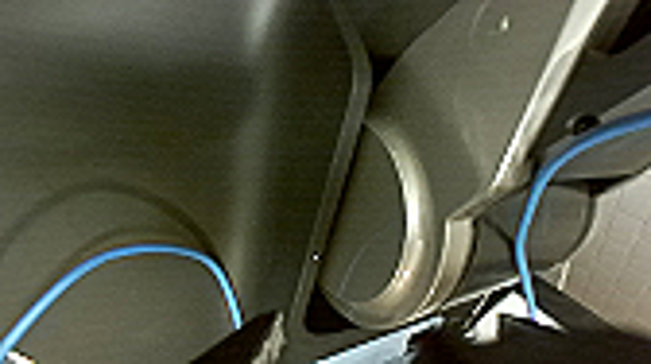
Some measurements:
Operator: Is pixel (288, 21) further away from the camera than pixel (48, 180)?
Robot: yes
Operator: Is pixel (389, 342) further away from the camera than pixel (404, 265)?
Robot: yes
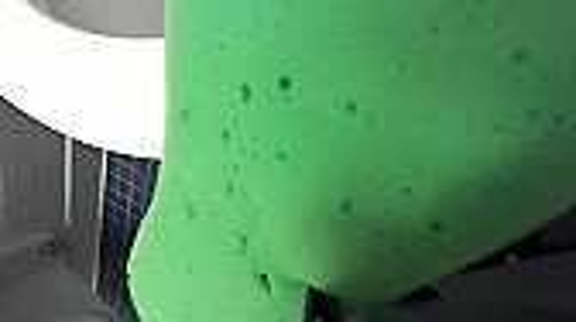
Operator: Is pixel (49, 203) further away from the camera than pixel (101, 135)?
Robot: yes
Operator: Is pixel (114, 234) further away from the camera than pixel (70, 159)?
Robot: yes
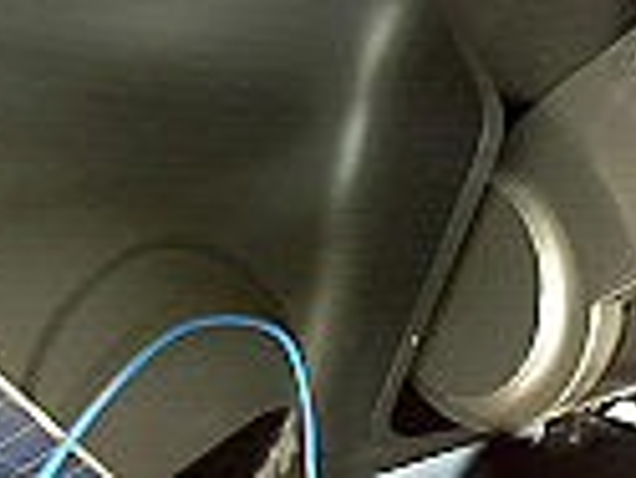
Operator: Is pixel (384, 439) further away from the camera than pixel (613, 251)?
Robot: yes
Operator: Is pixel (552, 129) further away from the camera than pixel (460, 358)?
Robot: no
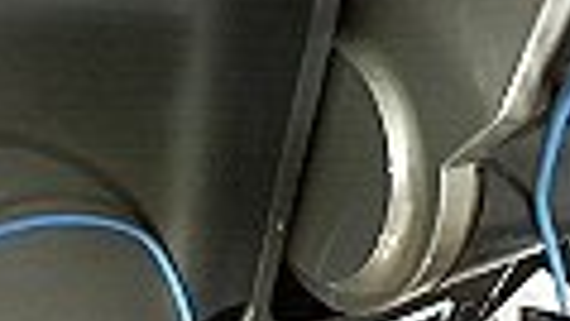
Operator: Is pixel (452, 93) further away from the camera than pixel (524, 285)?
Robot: no
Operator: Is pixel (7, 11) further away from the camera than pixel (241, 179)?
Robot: no
